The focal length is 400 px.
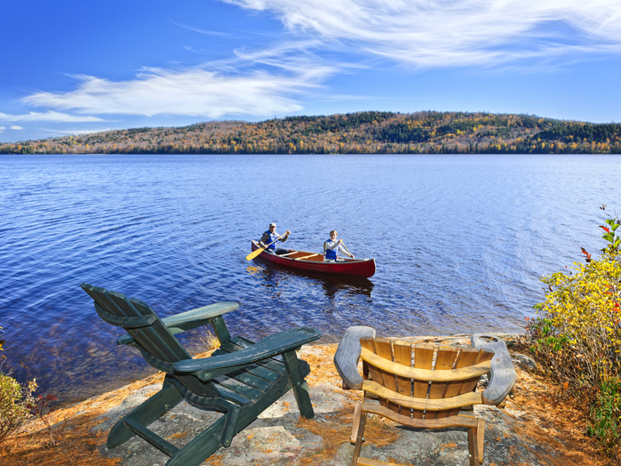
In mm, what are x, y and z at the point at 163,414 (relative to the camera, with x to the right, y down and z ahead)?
(-1583, 1962, 4294)

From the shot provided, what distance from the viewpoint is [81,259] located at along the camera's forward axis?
18.4 meters

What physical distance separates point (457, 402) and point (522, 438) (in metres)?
1.38

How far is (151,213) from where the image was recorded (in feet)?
102

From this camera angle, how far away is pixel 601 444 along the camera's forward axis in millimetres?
3850

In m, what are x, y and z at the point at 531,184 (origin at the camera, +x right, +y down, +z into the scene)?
(30.24, -6.61, 55.40)

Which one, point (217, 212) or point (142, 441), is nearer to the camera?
point (142, 441)

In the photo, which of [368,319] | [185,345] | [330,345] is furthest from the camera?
[368,319]

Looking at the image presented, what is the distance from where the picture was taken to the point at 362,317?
12.5 meters

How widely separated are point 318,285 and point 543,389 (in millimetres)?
10921

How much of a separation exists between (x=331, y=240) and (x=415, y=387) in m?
12.6

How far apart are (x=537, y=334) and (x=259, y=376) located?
4.84m

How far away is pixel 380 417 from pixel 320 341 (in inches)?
247

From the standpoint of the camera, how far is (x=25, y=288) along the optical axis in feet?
47.8

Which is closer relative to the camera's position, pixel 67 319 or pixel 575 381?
pixel 575 381

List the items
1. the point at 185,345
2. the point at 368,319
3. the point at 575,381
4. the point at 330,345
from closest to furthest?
the point at 575,381 → the point at 330,345 → the point at 185,345 → the point at 368,319

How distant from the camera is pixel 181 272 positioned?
16805 millimetres

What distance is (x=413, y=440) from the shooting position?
3875 millimetres

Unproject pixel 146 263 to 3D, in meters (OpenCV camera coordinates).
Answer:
(-7.46, 1.39, 18.03)

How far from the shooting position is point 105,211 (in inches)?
1236

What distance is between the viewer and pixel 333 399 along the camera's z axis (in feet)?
15.7

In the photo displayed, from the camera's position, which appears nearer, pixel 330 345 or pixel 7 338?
pixel 330 345

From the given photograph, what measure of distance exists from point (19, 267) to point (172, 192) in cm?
2996
